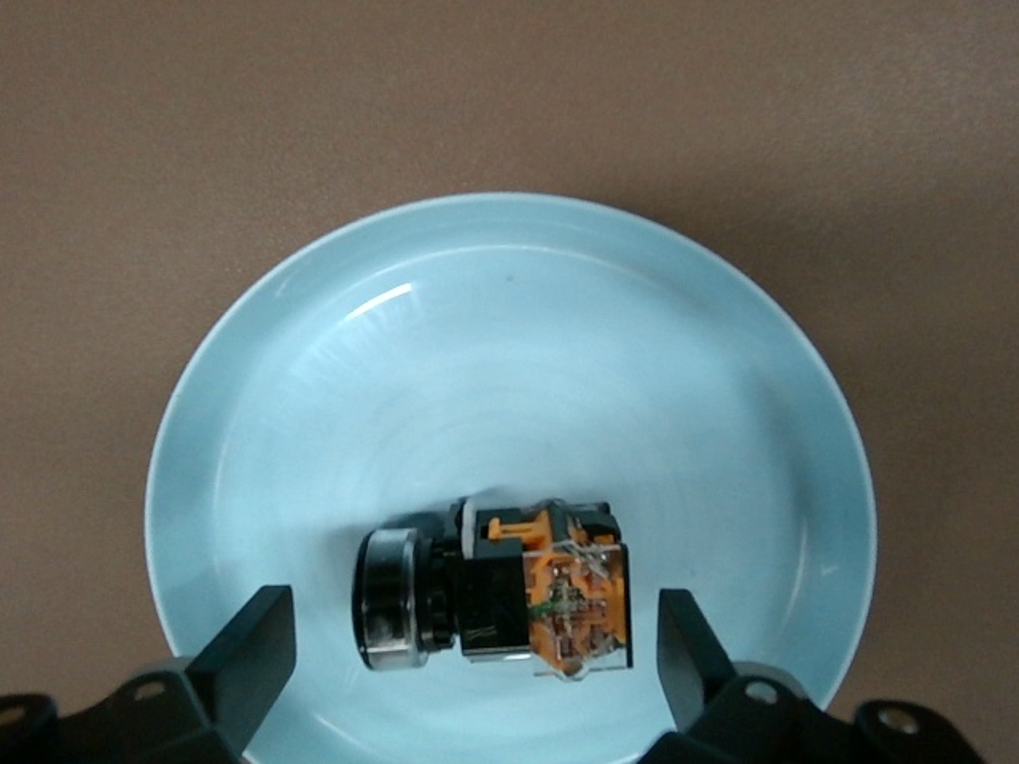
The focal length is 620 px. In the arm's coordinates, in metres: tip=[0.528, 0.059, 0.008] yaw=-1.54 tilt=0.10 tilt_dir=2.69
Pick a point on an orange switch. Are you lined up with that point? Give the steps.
Orange switch: at (502, 592)
Where the gripper would land: (476, 621)
Error right in the picture: about 0.010 m
Error up in the picture: about 0.018 m
Picture right, in the arm's axes = (cos(yaw), sin(yaw)) = (cos(-1.54), sin(-1.54)) = (0.031, -1.000)
Picture up, in the arm's axes = (-sin(yaw), cos(yaw)) = (1.000, 0.031)
Move = error right * picture right + error up * picture up = 0.010 * (0.031, -1.000) + 0.018 * (1.000, 0.031) = (0.018, -0.009) m
Target = tip + move = (0.528, 0.059) + (0.018, -0.009) = (0.546, 0.050) m
Distance to move = sqrt(0.018^2 + (-0.009)^2) = 0.02012 m
Lined up (within 0.02 m)? 0.02012 >= 0.02, so no
